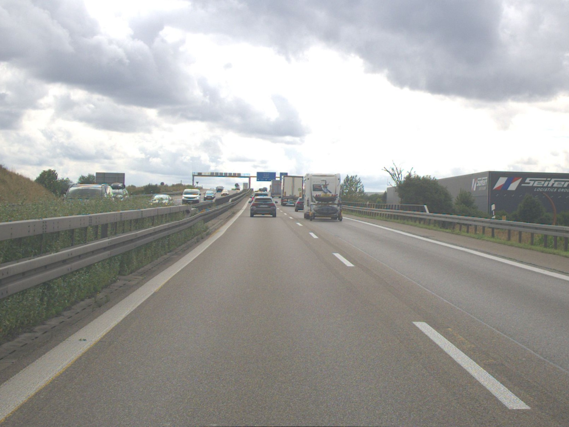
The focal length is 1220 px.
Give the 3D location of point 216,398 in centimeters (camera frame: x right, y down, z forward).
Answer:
(-51, 138, 914)

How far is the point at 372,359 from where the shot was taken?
1152 cm

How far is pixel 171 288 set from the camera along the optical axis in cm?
1991

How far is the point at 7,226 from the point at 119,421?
5150 mm

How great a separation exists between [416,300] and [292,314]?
309 cm

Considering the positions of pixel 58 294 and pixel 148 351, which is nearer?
pixel 148 351

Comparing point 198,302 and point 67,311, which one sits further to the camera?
point 198,302

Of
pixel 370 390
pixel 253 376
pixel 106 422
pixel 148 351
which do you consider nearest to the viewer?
pixel 106 422

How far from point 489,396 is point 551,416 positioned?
913 mm

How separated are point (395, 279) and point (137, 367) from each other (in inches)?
486

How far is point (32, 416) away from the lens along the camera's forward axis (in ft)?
27.7

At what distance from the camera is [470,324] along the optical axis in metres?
14.7

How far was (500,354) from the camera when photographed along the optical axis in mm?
11928

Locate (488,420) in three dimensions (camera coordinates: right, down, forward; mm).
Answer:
(1407, 1411, 8396)

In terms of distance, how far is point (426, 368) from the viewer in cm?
1075

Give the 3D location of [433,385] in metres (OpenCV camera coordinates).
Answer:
(1.21, 1.38, 9.90)

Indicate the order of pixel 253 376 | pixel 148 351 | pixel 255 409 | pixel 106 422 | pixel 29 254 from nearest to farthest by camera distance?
pixel 106 422
pixel 255 409
pixel 253 376
pixel 148 351
pixel 29 254

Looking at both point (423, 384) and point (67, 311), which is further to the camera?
point (67, 311)

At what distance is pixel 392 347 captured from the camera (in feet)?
40.7

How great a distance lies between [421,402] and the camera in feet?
29.9

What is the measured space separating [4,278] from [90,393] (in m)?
2.82

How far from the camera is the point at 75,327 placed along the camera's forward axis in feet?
46.6

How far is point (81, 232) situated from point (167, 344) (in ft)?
21.7
